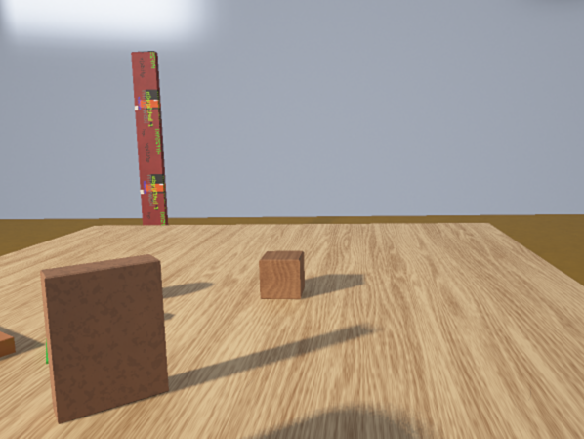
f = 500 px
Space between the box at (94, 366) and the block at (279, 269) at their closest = 6.7 inches
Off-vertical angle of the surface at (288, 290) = 0 degrees
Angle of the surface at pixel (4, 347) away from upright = 0 degrees
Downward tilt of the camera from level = 9 degrees
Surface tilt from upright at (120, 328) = 0 degrees
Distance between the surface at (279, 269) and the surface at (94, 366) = 8.8 inches
